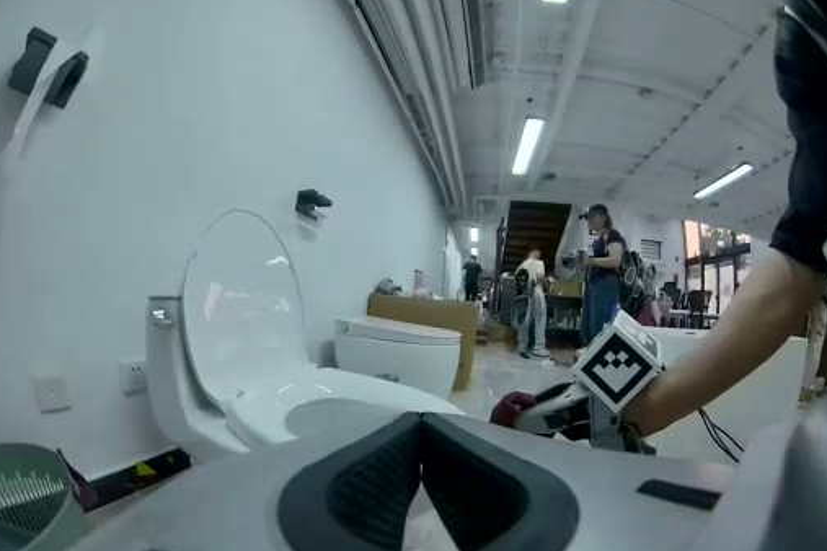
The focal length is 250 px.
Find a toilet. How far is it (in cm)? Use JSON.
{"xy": [232, 377], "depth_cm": 43.2}
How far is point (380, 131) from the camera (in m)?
1.843
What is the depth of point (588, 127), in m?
2.359
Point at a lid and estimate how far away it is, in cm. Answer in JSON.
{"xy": [366, 325], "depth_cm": 123.9}
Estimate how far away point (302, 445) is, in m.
0.075
